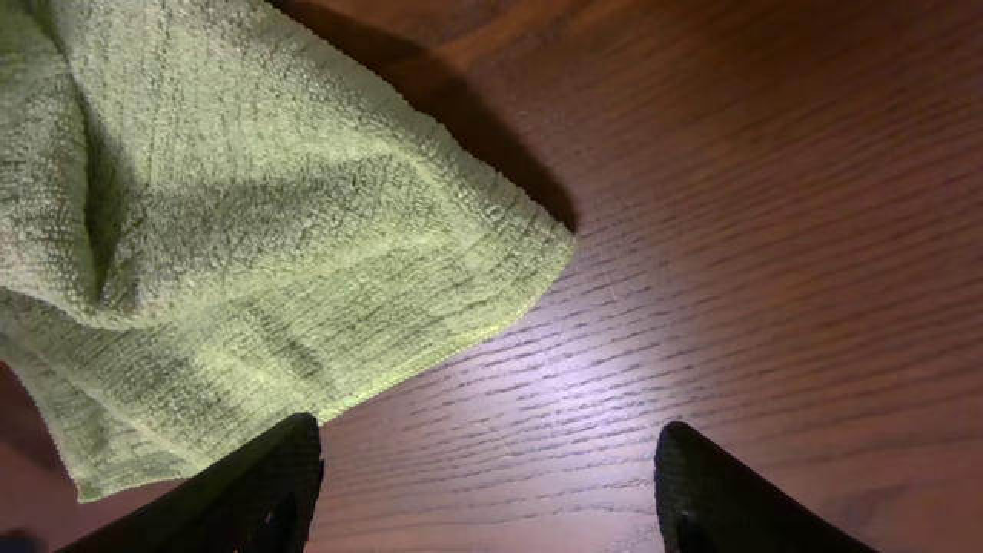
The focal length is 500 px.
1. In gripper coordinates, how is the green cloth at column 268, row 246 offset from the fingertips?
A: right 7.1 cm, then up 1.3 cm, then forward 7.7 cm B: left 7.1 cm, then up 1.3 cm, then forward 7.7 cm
B
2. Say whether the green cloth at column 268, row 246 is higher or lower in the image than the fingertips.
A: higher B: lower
A
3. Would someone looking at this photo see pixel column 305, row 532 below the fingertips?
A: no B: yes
B
